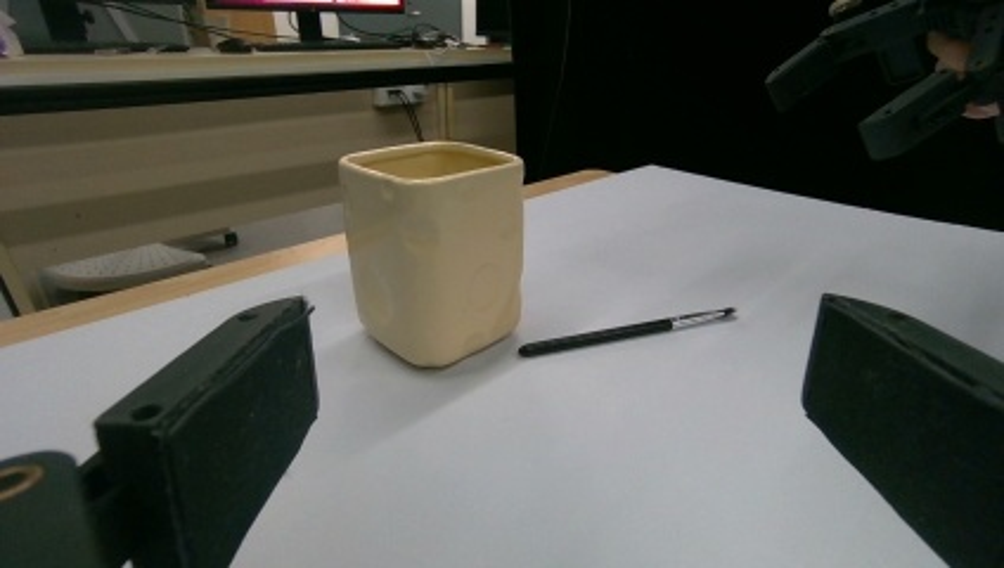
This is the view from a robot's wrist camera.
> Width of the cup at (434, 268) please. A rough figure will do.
10 cm
